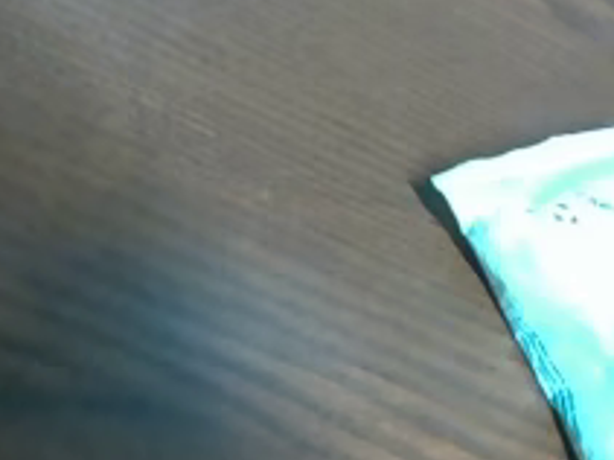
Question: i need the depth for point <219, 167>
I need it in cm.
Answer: 24.5 cm.

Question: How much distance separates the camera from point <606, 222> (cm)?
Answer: 25.9 cm, roughly.

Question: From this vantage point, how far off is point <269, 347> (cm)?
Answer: Estimated at 22.9 cm.

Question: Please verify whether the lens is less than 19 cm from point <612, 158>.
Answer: No.

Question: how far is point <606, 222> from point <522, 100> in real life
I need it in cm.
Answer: Close to 6.3 cm.

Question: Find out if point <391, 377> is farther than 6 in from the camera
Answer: Yes.

